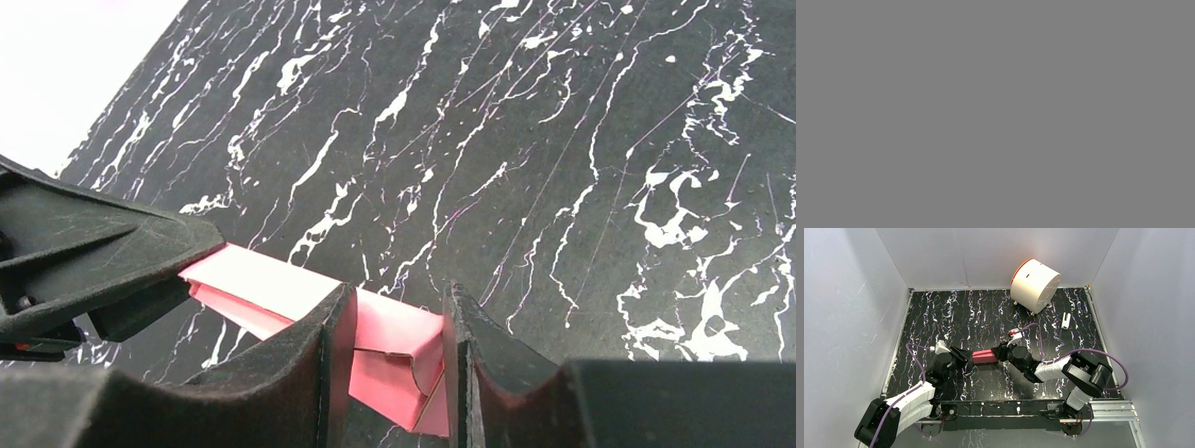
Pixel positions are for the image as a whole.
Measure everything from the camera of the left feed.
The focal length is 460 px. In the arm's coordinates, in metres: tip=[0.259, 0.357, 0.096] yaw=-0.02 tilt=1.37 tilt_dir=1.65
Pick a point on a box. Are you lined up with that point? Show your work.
Box: at (396, 347)
Where the gripper would land if lowered vertically: (409, 302)
Error right in the image ≈ -0.001 m
Error up in the image ≈ -0.017 m
Image right, in the arm's axes = (cos(yaw), sin(yaw)) = (cos(-0.02), sin(-0.02)) = (1.000, -0.020)
Image up, in the arm's axes = (-sin(yaw), cos(yaw)) = (0.020, 1.000)
Move = error right · image right + error up · image up = -0.001 · (1.000, -0.020) + (-0.017) · (0.020, 1.000) = (-0.001, -0.017) m
Goal = tip + move = (0.259, 0.357) + (-0.001, -0.017) = (0.258, 0.340) m
Distance to move = √((-0.001)² + (-0.017)²) = 0.017 m
Lined up (within 0.02 m)? 0.017 < 0.02, so yes
